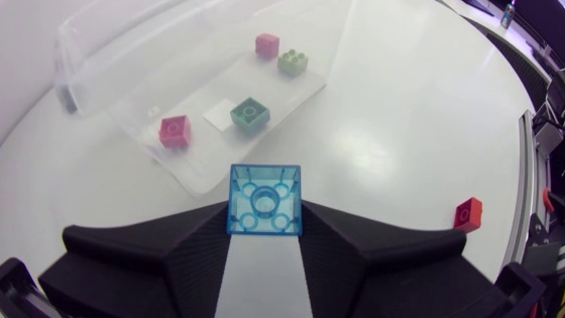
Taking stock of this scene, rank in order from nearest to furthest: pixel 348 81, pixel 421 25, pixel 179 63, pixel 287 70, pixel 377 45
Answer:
1. pixel 179 63
2. pixel 287 70
3. pixel 348 81
4. pixel 377 45
5. pixel 421 25

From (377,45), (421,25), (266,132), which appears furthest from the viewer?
(421,25)

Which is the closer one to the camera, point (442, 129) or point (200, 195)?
point (200, 195)

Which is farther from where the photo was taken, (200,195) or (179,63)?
(200,195)

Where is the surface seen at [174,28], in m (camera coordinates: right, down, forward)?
(-0.042, -0.051, 0.072)

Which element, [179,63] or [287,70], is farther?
[287,70]

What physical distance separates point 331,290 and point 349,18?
51.1cm

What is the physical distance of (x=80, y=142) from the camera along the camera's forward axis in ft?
0.828

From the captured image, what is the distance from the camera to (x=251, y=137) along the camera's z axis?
253mm

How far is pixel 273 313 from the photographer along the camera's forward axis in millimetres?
167

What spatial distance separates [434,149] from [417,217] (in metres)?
0.100

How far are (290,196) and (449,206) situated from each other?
0.747ft

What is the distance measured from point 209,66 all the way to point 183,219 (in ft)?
0.261

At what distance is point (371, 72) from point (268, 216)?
31.0cm

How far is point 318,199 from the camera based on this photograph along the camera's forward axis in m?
0.222

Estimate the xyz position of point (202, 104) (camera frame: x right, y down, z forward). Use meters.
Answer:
(-0.051, -0.034, 0.136)

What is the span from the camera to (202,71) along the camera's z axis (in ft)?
0.348

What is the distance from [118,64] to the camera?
0.063 meters

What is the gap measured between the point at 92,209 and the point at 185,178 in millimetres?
136

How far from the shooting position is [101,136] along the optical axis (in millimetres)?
258

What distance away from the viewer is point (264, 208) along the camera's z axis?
0.334 ft

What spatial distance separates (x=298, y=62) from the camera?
0.662 feet

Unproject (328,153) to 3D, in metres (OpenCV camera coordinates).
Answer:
(0.051, -0.005, 0.248)
